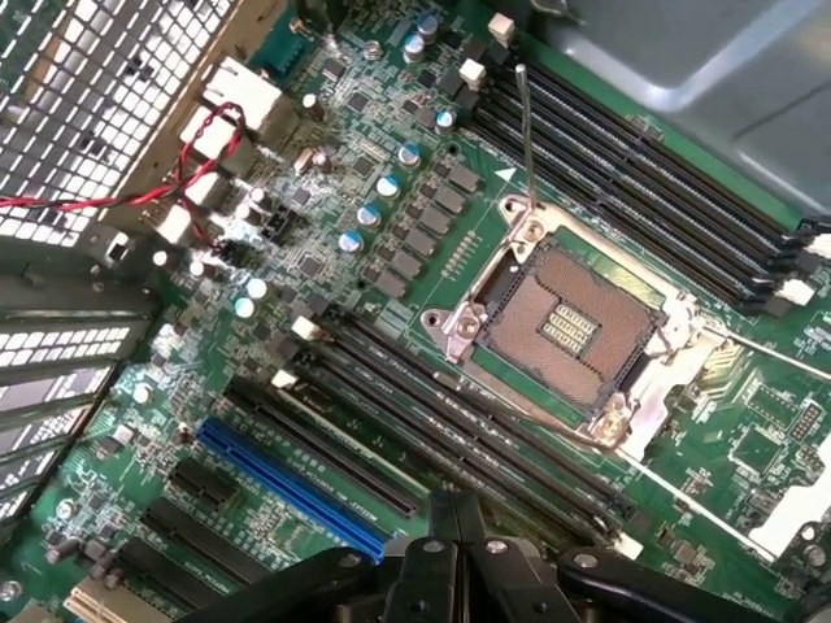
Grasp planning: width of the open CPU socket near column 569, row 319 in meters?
0.060

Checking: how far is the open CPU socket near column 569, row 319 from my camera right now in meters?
0.208

